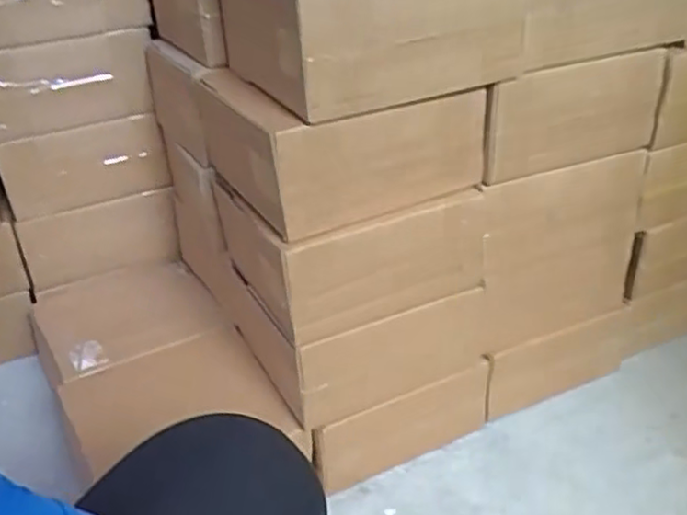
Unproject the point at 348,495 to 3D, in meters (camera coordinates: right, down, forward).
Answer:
(0.006, 0.315, 0.935)

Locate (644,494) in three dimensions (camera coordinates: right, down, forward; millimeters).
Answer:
(387, 305, 907)

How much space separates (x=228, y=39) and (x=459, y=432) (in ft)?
2.002

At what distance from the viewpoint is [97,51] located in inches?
41.17

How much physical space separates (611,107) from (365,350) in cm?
40.8

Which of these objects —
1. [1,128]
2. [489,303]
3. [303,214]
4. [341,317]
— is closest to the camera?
[303,214]

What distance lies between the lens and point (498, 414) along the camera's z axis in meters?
1.007

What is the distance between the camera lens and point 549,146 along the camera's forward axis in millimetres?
821

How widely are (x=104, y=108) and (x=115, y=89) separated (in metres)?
0.034

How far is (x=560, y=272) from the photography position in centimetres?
94.1

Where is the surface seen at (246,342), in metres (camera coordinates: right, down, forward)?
(-0.137, 0.121, 1.000)

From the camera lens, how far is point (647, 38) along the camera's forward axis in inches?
33.37

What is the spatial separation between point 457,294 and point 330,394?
0.197 metres

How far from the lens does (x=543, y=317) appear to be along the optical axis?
965mm

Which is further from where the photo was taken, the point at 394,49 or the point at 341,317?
the point at 341,317

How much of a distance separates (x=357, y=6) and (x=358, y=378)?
440 mm

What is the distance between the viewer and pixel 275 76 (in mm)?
763

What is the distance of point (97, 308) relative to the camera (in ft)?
3.578

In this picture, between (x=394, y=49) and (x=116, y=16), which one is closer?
(x=394, y=49)

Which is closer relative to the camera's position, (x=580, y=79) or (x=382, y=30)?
(x=382, y=30)

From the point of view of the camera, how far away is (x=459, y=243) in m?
0.827

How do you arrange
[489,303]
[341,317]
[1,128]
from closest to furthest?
[341,317], [489,303], [1,128]

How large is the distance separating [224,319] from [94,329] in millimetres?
208
